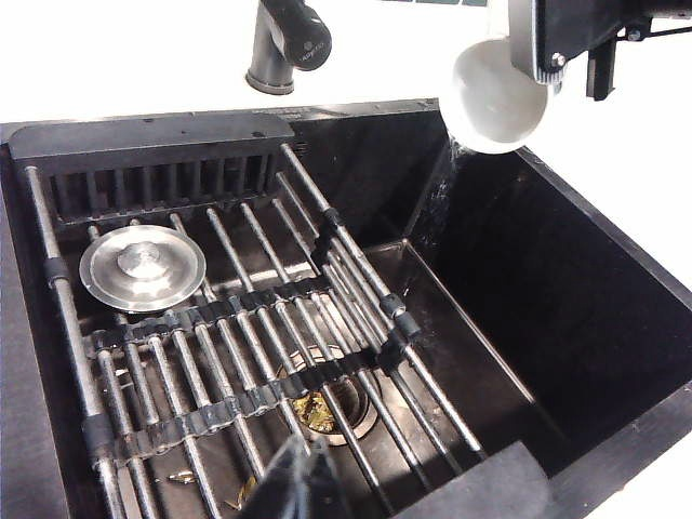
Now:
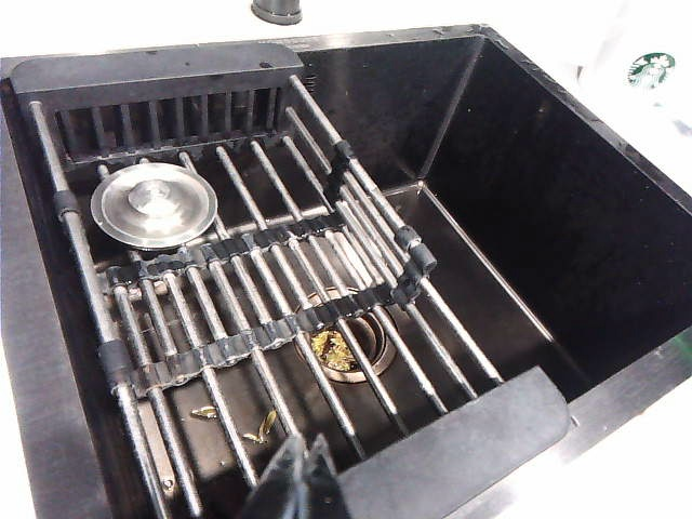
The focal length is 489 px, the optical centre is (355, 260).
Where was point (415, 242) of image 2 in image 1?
[400, 311]
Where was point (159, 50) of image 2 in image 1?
[156, 118]
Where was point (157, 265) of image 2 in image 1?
[143, 328]
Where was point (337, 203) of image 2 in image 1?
[324, 267]
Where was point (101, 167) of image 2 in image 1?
[91, 227]
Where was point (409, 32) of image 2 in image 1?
[394, 104]
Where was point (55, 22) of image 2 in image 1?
[54, 87]
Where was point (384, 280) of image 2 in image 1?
[369, 345]
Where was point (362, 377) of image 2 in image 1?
[344, 441]
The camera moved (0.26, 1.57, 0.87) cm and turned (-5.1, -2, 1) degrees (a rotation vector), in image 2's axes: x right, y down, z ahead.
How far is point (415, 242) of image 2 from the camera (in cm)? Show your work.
Same point in image 1: (400, 311)
Lens distortion: small
With the camera's turn undone = (400, 311) rotated by (5.1, 2, -1) degrees = (418, 266)
Shift in y = 266 - 242 = 24 px
Pixels from centre = 266 - 260 = 6 px
Depth = (focal length · move down - pixels from centre · move ahead) / shift = (489 · 1.57 - 6 · 0.87) / 24 = (767.73 - 5.22) / 24 = 762.51 / 24 = 31.8 cm
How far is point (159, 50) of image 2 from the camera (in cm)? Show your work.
Same point in image 1: (156, 118)
Lens distortion: small
With the camera's turn undone = (156, 118) rotated by (5.1, 2, -1) degrees = (167, 75)
Shift in y = 75 - 50 = 25 px
Pixels from centre = 75 - 260 = -185 px
Depth = (focal length · move down - pixels from centre · move ahead) / shift = (489 · 1.57 - (-185) · 0.87) / 25 = (767.73 - (-160.95)) / 25 = 928.68 / 25 = 37.1 cm
